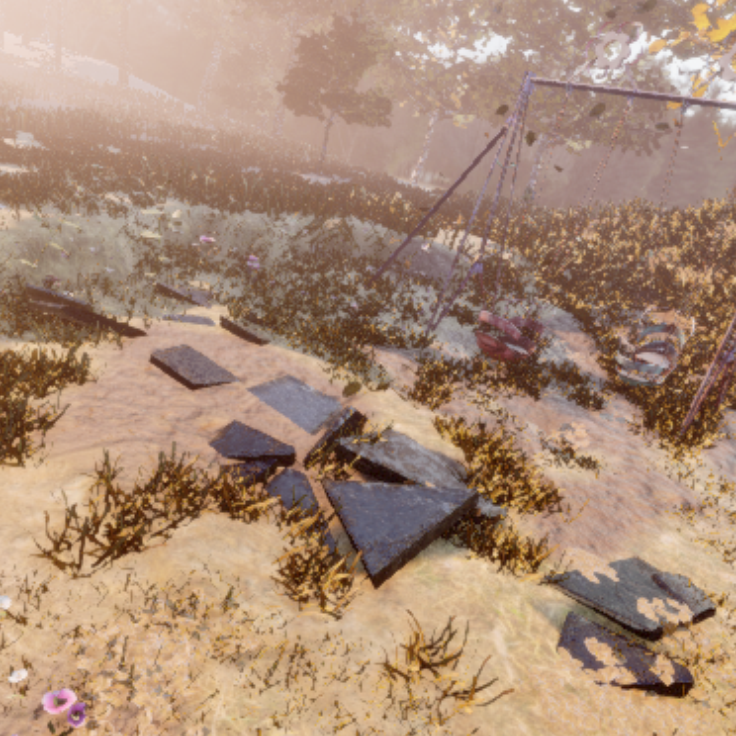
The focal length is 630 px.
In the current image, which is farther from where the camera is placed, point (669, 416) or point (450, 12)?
point (450, 12)

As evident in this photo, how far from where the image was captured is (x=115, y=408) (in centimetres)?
886

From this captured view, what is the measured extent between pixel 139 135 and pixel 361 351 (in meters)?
31.2

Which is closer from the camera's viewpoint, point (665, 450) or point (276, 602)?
point (276, 602)

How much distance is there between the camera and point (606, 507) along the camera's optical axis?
9.25 meters

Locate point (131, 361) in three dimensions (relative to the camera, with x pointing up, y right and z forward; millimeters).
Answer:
(122, -3961, 10439)

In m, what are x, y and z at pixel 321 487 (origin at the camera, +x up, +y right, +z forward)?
(-1.53, -0.61, 8.10)

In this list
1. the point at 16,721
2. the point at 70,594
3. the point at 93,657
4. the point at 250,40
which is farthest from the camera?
the point at 250,40

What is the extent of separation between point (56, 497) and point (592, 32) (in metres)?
50.5

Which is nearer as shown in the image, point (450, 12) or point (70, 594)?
point (70, 594)

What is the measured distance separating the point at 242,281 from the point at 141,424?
309 inches

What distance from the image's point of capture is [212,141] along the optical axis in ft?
142

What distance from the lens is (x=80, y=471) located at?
676 centimetres

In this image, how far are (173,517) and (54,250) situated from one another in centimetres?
946

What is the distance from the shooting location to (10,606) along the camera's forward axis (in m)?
4.93

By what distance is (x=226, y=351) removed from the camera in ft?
38.5

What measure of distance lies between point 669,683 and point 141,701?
4.69 m

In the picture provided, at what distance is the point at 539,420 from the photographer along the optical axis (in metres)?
12.9

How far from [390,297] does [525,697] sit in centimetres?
1305

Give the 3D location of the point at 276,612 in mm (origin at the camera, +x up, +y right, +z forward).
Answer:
(-2233, -854, 5789)

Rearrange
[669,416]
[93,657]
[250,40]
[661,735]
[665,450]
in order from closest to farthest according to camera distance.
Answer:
[93,657], [661,735], [665,450], [669,416], [250,40]

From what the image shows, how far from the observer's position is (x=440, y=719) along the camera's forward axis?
507 centimetres

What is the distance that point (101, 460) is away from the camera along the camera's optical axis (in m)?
7.06
